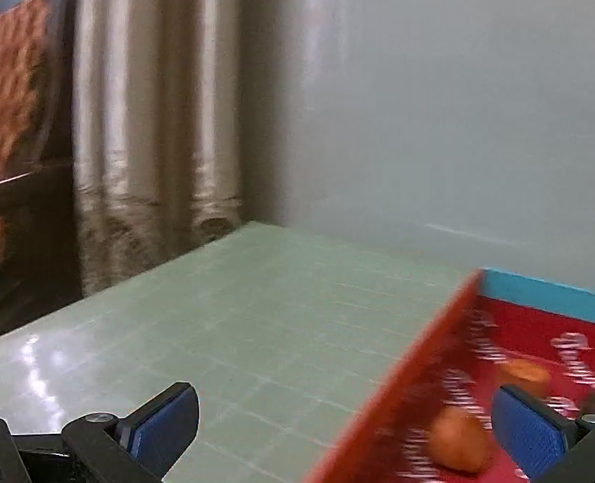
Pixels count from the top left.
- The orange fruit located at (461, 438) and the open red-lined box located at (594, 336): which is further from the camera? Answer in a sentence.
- Seen from the camera, of the orange fruit located at (461, 438) and the open red-lined box located at (594, 336) the further one is the open red-lined box.
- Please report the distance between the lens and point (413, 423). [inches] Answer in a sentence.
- Relative to the camera, point (413, 423) sits at a depth of 9.5 inches.
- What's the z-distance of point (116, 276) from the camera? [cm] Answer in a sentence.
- The depth of point (116, 276) is 60.4 centimetres.
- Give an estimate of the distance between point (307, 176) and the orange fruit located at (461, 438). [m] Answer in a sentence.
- Taking depth into account, point (307, 176) and the orange fruit located at (461, 438) are 0.450 metres apart.
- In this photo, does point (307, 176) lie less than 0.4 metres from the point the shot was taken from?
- no
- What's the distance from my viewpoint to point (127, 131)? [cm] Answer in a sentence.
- In camera coordinates, point (127, 131) has a depth of 56.0 centimetres.
